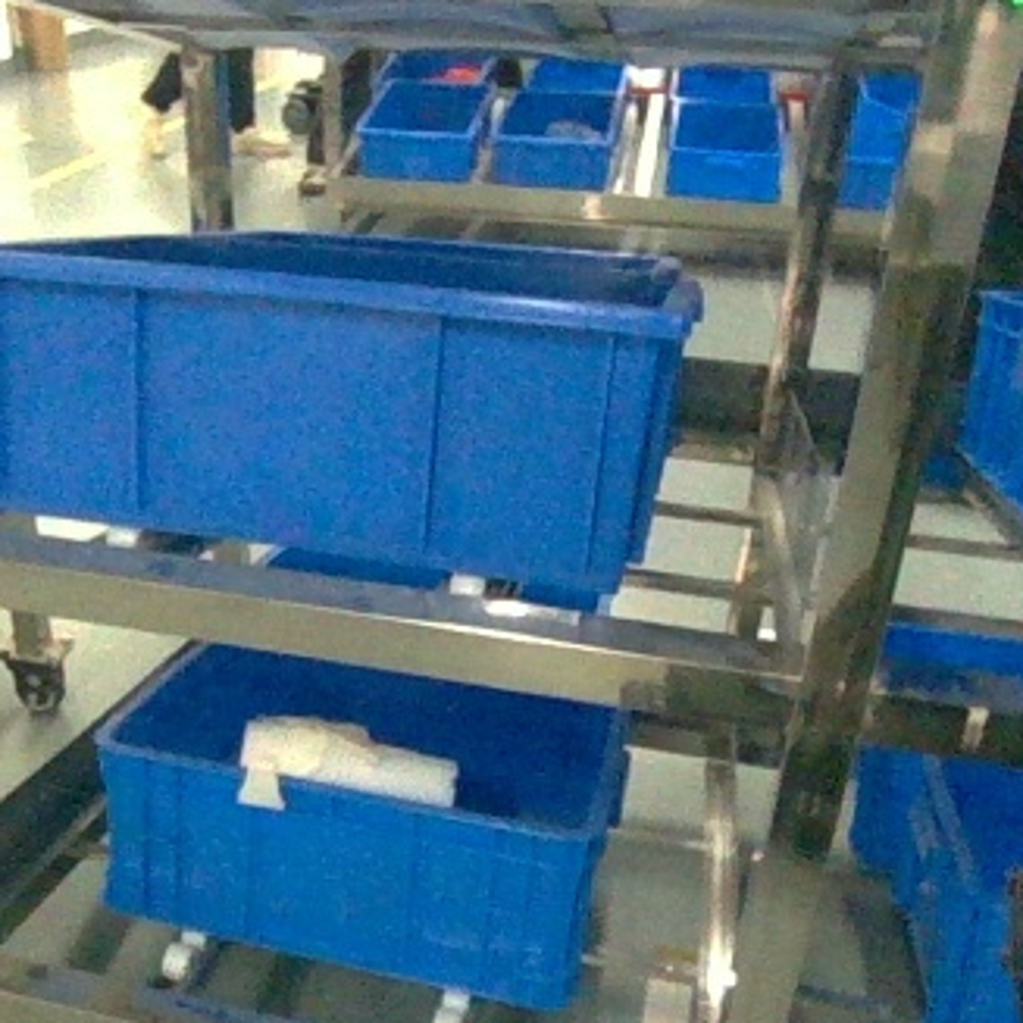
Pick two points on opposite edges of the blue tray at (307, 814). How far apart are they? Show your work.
Physical size ≈ 40.6 cm
Endpoints: (106, 781), (594, 862)
Size in pixels = √((594 - 106)² + (862 - 781)²) = 495 px
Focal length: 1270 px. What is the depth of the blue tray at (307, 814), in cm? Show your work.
Depth = focal length · physical size / size in pixels = 1270 · 40.6 / 495 = 104.2 cm
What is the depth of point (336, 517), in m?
0.802
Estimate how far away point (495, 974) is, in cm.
103.5
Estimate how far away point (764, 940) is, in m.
0.809
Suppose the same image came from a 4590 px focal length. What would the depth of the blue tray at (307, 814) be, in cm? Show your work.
Depth = focal length · physical size / size in pixels = 4590 · 40.6 / 495 = 376.5 cm
